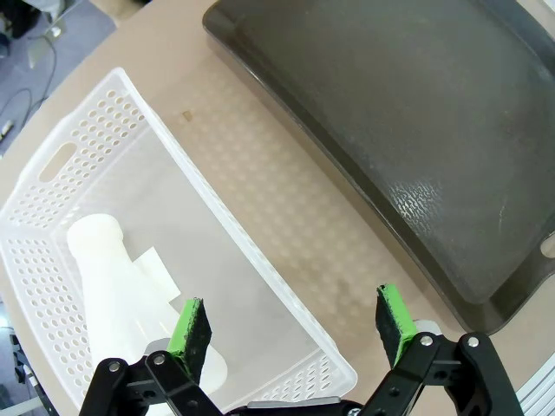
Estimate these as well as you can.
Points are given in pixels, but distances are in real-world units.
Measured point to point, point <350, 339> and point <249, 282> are 94 mm apart.
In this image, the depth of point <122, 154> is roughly 282 mm.
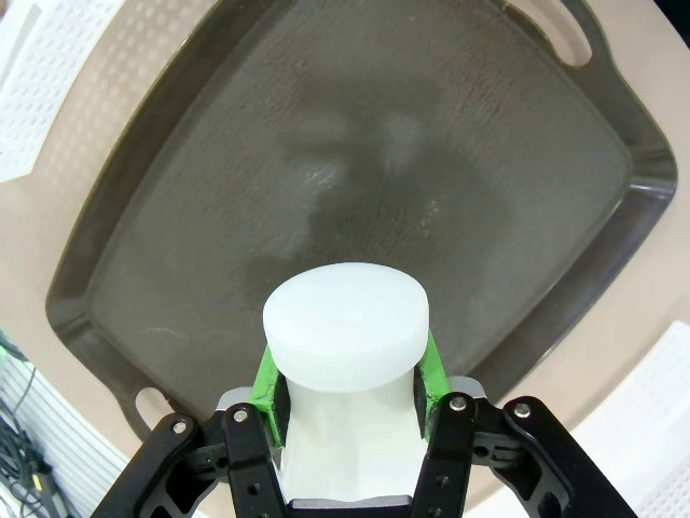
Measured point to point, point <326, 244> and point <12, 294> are 300 mm apart.
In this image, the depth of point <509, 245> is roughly 226 mm.
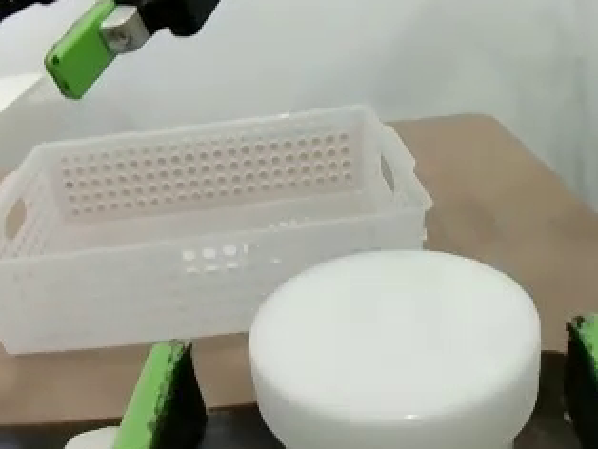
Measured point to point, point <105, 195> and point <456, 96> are 1099 mm apart.
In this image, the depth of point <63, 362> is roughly 403 mm.
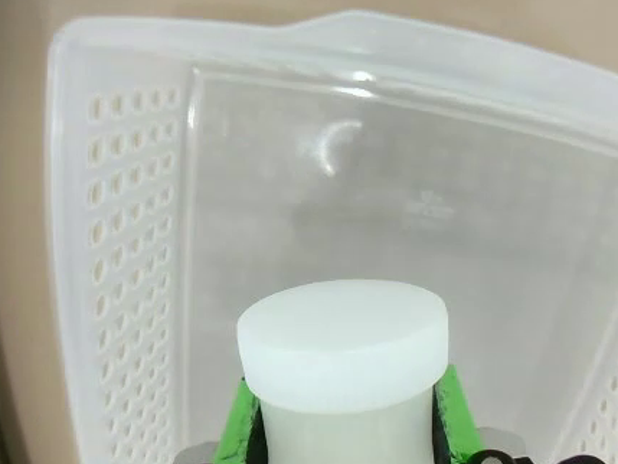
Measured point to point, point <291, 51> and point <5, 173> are 164 mm apart.
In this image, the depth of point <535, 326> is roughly 201 mm.
